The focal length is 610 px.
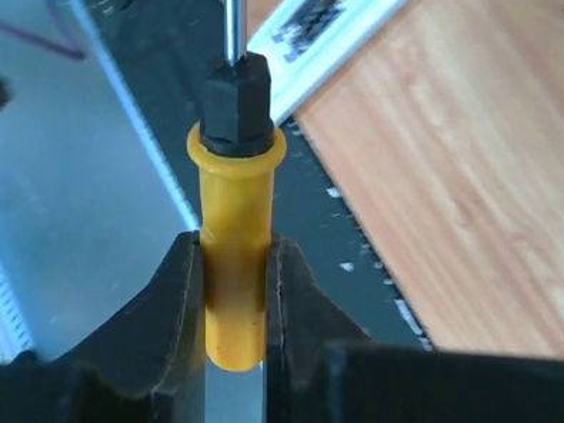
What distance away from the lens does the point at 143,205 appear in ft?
1.583

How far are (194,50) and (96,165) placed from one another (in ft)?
0.543

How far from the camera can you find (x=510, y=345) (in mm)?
316

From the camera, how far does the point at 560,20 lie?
0.866ft

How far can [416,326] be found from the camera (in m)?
0.347

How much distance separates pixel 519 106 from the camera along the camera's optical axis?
0.931 ft

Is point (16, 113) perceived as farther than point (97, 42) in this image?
Yes

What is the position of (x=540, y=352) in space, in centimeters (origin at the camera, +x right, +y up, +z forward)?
(12.2, -6.6, 30.7)

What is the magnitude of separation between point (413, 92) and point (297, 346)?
25.8 cm

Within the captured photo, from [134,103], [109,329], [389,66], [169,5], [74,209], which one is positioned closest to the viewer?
[109,329]

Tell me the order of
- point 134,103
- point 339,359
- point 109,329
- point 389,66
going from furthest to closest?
1. point 134,103
2. point 389,66
3. point 109,329
4. point 339,359

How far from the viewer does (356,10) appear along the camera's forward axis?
11.95 inches

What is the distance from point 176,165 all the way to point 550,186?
25.3 centimetres

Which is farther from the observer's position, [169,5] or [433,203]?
[169,5]

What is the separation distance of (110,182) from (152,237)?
6.5 centimetres

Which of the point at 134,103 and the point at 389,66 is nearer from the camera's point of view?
the point at 389,66

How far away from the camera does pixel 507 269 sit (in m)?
0.307

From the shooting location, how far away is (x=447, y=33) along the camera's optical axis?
0.297 m

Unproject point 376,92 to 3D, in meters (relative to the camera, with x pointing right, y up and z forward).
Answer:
(0.050, 0.064, 0.329)

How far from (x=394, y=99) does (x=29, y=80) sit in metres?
0.389

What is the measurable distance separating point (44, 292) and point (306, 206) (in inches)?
15.01

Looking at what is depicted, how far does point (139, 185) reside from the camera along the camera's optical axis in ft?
1.575

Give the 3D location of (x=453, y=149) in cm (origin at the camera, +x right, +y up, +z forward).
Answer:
(8.4, 3.1, 31.0)
